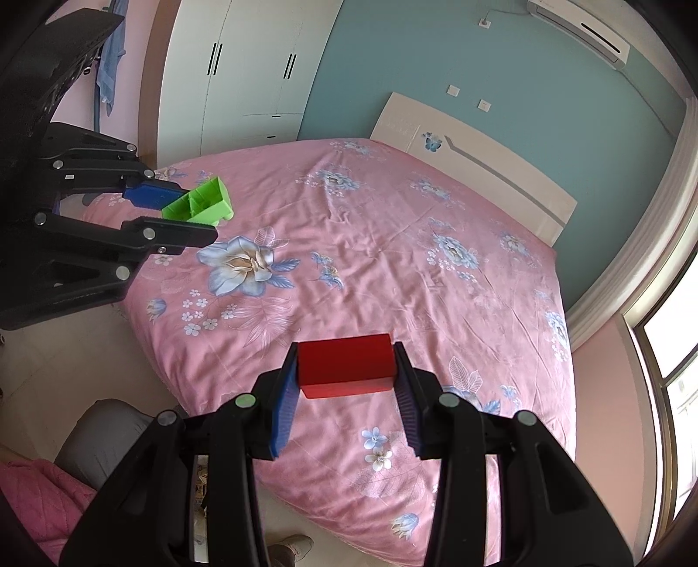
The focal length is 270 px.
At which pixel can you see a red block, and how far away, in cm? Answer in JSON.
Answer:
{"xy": [344, 366], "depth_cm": 10.6}

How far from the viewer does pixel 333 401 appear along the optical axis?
1.469 ft

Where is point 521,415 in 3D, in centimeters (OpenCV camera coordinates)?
(5.7, 4.2, 6.5)

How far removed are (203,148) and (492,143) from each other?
2326 mm

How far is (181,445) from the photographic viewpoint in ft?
0.197

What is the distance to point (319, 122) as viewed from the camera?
7.891 feet

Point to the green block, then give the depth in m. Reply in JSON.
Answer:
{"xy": [199, 204], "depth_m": 0.138}

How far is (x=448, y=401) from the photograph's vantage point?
3.03 inches

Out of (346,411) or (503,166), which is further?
(503,166)

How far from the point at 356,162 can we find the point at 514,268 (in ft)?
3.497

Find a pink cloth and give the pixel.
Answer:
(39, 502)

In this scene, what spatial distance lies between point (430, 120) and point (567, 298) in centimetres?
192.2

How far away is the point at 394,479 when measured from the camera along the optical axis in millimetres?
369

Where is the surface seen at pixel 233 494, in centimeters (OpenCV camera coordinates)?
(-2.6, 4.8, 4.3)

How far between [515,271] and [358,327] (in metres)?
0.964

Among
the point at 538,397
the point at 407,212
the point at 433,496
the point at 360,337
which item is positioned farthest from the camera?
the point at 407,212

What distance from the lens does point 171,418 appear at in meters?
0.065

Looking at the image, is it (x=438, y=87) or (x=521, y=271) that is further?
(x=438, y=87)

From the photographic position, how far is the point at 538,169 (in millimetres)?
1536

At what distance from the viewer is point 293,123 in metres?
2.422
